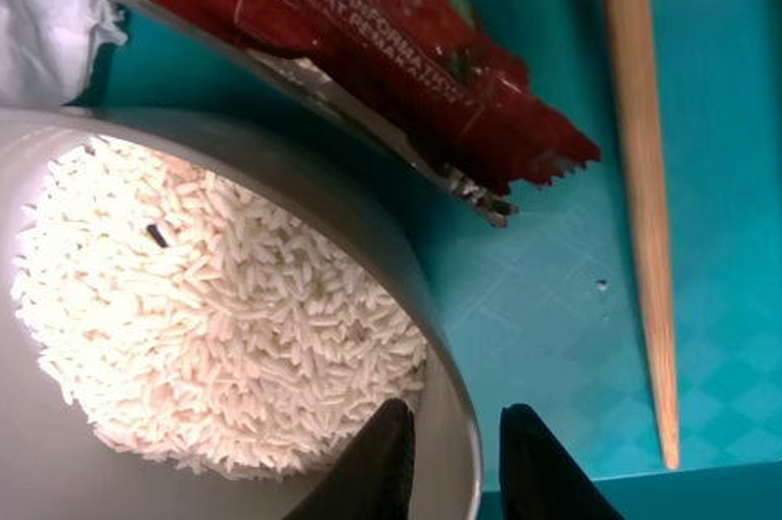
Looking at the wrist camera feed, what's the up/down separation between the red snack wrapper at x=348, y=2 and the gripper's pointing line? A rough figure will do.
0.07 metres up
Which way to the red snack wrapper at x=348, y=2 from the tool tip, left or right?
left
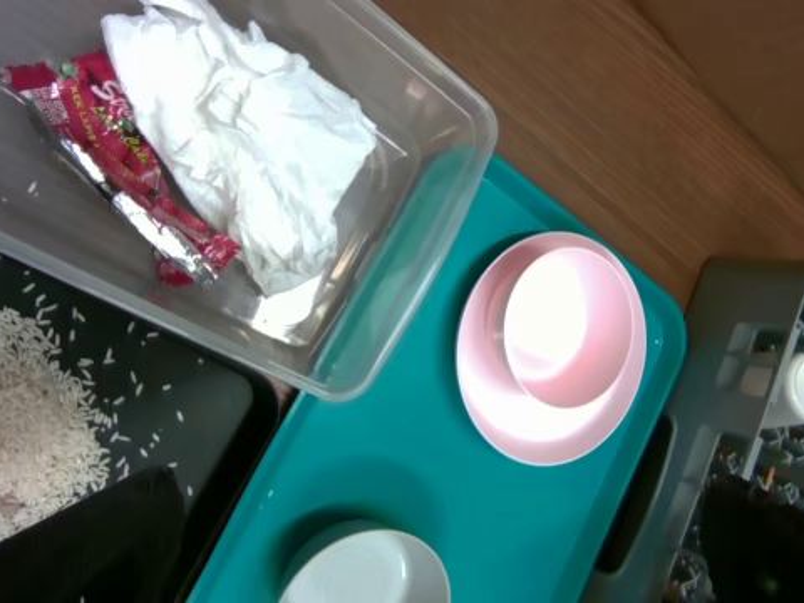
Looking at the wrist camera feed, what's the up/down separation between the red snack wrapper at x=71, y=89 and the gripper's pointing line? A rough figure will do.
0.05 metres up
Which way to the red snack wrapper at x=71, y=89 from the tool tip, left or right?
left
